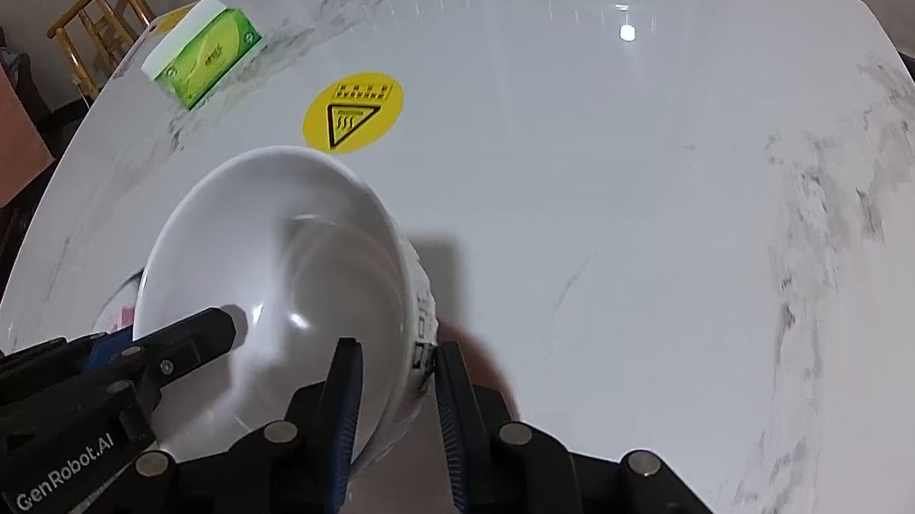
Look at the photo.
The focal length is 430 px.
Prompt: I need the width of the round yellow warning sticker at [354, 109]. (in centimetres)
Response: The round yellow warning sticker at [354, 109] is roughly 9.9 centimetres across.

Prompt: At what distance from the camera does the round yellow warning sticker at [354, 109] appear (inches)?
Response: The z-distance from the camera to the round yellow warning sticker at [354, 109] is 14.8 inches.

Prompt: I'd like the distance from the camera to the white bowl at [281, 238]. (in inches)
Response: The white bowl at [281, 238] is at a depth of 6.6 inches.

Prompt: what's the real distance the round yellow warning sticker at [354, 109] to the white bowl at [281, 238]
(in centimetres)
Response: The distance from the round yellow warning sticker at [354, 109] to the white bowl at [281, 238] is 23.8 centimetres.

